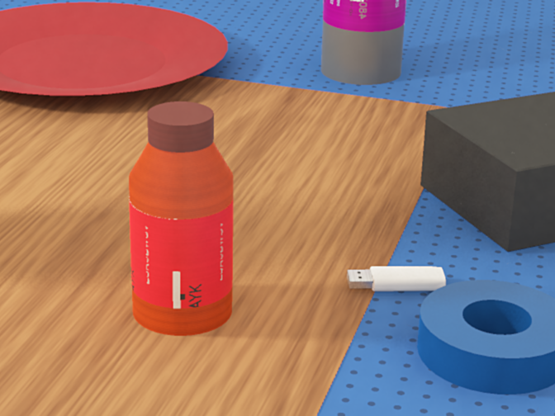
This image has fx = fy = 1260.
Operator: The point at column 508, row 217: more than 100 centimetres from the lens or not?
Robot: no
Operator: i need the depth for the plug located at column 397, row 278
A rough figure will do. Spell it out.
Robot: sixty-four centimetres
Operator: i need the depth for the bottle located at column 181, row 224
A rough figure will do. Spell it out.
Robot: fifty-seven centimetres
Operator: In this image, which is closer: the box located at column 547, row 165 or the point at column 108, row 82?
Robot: the box located at column 547, row 165
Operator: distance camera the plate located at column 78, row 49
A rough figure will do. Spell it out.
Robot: ninety-six centimetres
